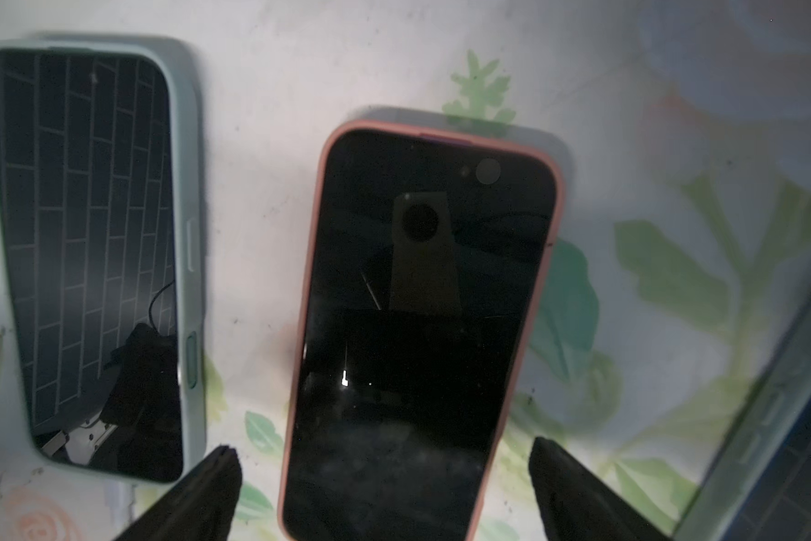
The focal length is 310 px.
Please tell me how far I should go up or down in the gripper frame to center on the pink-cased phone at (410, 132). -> 3.3 in up
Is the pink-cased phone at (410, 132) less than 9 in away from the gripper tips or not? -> yes
